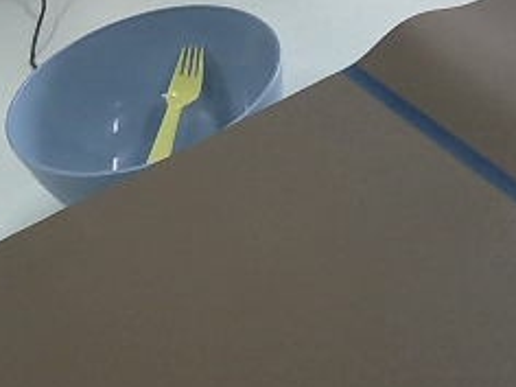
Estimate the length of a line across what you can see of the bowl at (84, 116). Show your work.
Physical size ≈ 17.7 cm
Edge pixels: (16, 151), (266, 26)
Apparent size = √((266 - 16)² + (151 - 26)²) = 280 px
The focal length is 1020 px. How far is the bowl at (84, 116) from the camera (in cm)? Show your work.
Distance = focal length × physical size / apparent size = 1020 × 17.7 / 280 = 64.5 cm
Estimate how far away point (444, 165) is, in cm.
50.0
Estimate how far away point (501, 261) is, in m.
0.454
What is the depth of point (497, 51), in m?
0.540
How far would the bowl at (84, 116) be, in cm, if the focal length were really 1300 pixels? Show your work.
Distance = focal length × physical size / apparent size = 1300 × 17.7 / 280 = 82.2 cm
